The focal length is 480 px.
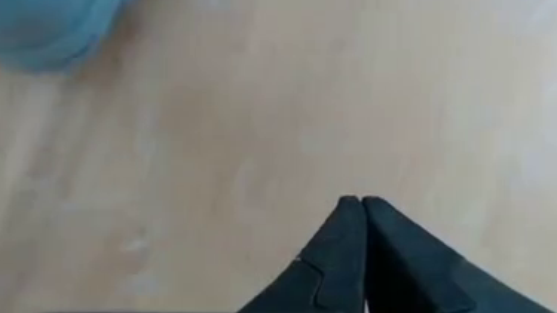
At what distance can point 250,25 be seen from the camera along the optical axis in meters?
0.129

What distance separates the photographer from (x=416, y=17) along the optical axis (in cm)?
13.8

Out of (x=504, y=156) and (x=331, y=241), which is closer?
(x=331, y=241)

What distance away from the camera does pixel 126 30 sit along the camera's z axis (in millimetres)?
123

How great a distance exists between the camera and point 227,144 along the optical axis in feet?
0.423

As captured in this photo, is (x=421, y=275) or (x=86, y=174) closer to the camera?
(x=421, y=275)

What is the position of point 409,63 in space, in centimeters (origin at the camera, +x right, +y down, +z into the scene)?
(3.8, -2.7, 13.8)

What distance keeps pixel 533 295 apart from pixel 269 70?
10.6cm

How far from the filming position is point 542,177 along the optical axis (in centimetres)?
14.9

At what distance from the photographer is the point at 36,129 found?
0.120 metres

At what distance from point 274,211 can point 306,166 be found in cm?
1.5

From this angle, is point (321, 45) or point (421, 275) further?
point (321, 45)

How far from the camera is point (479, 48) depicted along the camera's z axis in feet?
0.466

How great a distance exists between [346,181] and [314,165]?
1.1cm

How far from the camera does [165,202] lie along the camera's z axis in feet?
0.415

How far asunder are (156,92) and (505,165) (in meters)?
0.106

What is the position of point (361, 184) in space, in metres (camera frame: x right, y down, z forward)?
(0.024, 0.008, 0.137)

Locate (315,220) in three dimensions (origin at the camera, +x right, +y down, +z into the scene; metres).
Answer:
(0.011, 0.018, 0.135)

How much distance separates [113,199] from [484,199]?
107mm

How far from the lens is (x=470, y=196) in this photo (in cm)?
14.4

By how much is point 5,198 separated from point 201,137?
0.049 metres
